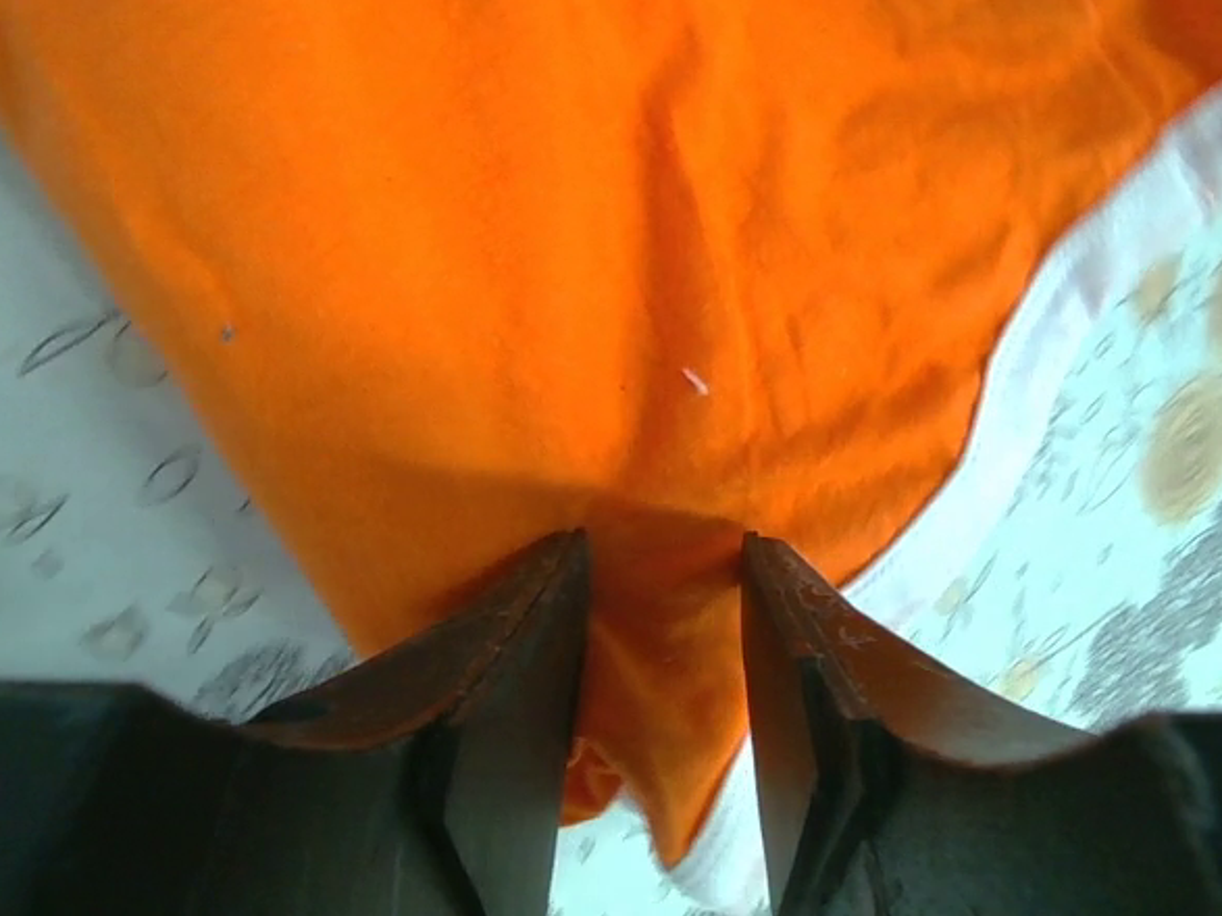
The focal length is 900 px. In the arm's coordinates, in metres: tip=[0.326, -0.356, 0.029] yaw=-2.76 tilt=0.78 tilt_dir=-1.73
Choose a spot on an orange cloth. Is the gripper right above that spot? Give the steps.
Orange cloth: pixel (496, 188)
Spot straight below the gripper: (655, 559)
Error right in the picture ≈ -0.025 m
Error up in the picture ≈ 0.059 m
Picture right, in the arm's axes = (cos(yaw), sin(yaw)) = (cos(-2.76), sin(-2.76)) = (-0.928, -0.372)
Picture up, in the arm's axes = (-sin(yaw), cos(yaw)) = (0.372, -0.928)
Move = error right · picture right + error up · picture up = -0.025 · (-0.928, -0.372) + 0.059 · (0.372, -0.928) = (0.045, -0.045) m
Target = tip + move = (0.326, -0.356) + (0.045, -0.045) = (0.371, -0.401) m
Distance to move = √(0.045² + (-0.045)²) = 0.064 m
Lined up (within 0.02 m)? 0.064 ≥ 0.02, so no
